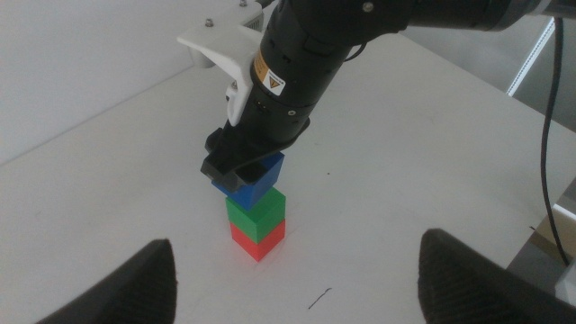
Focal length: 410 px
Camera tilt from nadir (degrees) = 38 deg
